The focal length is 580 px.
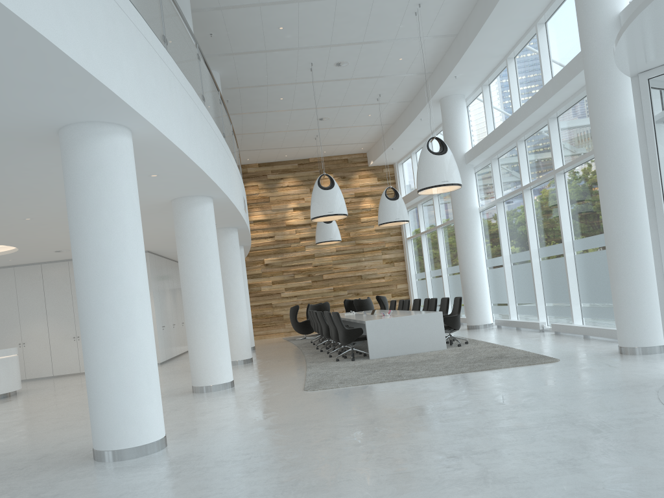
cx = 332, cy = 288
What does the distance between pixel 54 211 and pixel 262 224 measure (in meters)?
13.2

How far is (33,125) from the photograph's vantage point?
5.19 m

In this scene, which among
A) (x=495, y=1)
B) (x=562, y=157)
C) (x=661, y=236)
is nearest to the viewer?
(x=661, y=236)

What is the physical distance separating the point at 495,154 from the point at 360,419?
1015 cm

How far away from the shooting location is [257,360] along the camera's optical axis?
44.3 feet

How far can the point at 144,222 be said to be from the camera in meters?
11.0

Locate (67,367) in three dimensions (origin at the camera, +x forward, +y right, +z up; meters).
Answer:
(15.31, -7.05, -2.11)

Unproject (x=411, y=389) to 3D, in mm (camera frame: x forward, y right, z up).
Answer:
(7134, 985, -1247)

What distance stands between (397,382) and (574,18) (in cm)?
724

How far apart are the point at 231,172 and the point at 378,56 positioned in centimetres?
535

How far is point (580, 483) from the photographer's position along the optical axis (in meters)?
3.34

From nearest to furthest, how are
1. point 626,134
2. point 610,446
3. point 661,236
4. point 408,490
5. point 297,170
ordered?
point 408,490 → point 610,446 → point 661,236 → point 626,134 → point 297,170

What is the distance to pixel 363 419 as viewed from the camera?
575 cm

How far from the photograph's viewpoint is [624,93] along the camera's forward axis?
769 centimetres

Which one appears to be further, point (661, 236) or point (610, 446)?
point (661, 236)

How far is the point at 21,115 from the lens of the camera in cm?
492

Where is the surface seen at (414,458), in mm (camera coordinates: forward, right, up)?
(4209, 605, -1244)

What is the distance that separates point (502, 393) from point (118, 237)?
13.9 feet

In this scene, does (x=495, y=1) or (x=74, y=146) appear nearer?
(x=74, y=146)

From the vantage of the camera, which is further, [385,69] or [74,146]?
[385,69]

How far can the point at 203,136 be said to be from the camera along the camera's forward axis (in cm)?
789

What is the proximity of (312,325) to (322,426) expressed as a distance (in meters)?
12.4

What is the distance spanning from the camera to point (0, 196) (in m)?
7.64
